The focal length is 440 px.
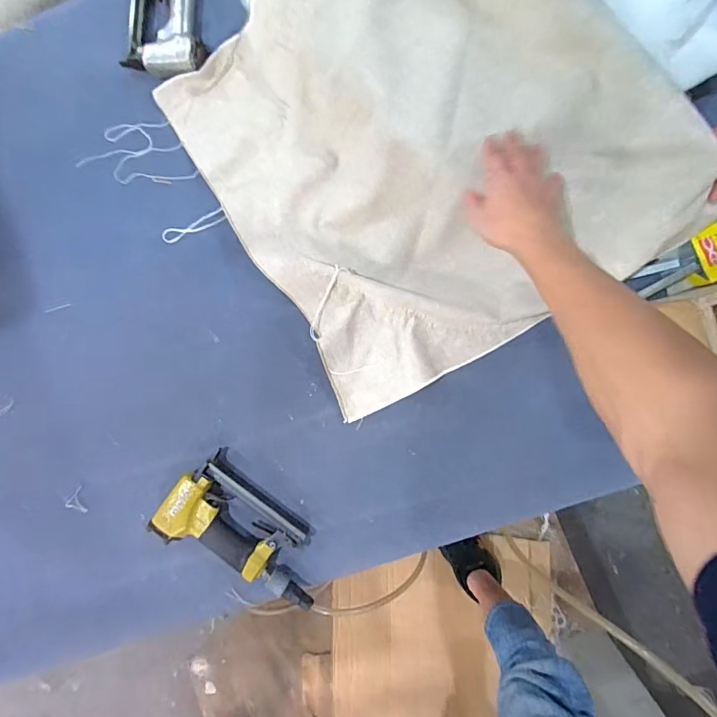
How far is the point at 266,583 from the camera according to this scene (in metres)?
0.66

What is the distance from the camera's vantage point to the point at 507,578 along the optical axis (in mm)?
1168

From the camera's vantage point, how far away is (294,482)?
0.68 metres

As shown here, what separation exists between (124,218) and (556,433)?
2.383ft

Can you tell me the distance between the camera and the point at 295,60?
1.961 ft

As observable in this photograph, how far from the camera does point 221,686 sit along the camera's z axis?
1248mm

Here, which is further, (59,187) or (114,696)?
(114,696)

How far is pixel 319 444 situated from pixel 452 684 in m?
0.89

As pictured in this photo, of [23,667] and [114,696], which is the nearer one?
[23,667]

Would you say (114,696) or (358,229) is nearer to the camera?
(358,229)

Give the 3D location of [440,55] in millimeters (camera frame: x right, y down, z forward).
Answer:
(108, -400, 552)

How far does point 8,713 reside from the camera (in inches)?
66.67

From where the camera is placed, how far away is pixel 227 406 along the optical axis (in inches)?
26.74

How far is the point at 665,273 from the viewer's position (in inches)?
23.51

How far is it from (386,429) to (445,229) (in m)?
0.30

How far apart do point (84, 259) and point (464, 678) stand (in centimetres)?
125.7

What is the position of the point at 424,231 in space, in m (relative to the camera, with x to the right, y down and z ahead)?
(0.092, -0.181, 0.611)

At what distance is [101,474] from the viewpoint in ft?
2.30

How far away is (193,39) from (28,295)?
482 millimetres

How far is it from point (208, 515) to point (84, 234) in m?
0.48

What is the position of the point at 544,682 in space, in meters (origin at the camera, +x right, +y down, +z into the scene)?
(0.273, 0.469, 0.697)

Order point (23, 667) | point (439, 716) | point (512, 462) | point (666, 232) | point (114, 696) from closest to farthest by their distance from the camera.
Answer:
point (666, 232), point (512, 462), point (23, 667), point (439, 716), point (114, 696)

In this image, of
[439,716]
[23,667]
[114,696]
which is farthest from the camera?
[114,696]
